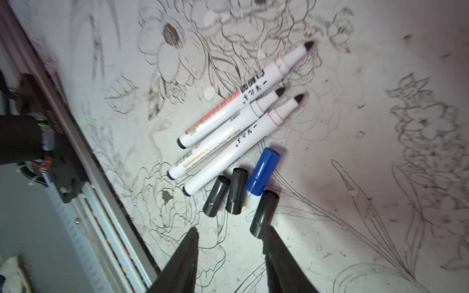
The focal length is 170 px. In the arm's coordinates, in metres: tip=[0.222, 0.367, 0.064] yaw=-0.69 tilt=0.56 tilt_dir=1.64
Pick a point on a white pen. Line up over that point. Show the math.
White pen: pixel (274, 71)
Where the gripper would land: (252, 200)
Gap right in the picture ~ 0.020 m
Gap up in the picture ~ 0.093 m
Picture right, in the arm's axes = (cos(yaw), sin(yaw)) = (cos(-0.69), sin(-0.69)) = (0.771, -0.637)
Picture up, in the arm's axes = (-sin(yaw), cos(yaw)) = (0.637, 0.771)
Move = gap right * picture right + gap up * picture up = 0.020 * (0.771, -0.637) + 0.093 * (0.637, 0.771) = (0.075, 0.059) m
New position = tip + move = (0.222, 0.367) + (0.075, 0.059) = (0.297, 0.426) m
Length of the move = sqrt(0.075**2 + 0.059**2) = 0.095 m
Lined up to begin with (within 0.02 m)? 0.095 >= 0.02, so no
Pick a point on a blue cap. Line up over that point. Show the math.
Blue cap: pixel (267, 162)
Where the gripper would land: (252, 200)
Gap right in the picture ~ 0.015 m
Gap up in the picture ~ 0.034 m
Picture right, in the arm's axes = (cos(yaw), sin(yaw)) = (cos(-0.69), sin(-0.69)) = (0.771, -0.637)
Picture up, in the arm's axes = (-sin(yaw), cos(yaw)) = (0.637, 0.771)
Move = gap right * picture right + gap up * picture up = 0.015 * (0.771, -0.637) + 0.034 * (0.637, 0.771) = (0.033, 0.017) m
New position = tip + move = (0.222, 0.367) + (0.033, 0.017) = (0.255, 0.384) m
Length of the move = sqrt(0.033**2 + 0.017**2) = 0.037 m
Lined up to begin with (within 0.02 m)? 0.037 >= 0.02, so no
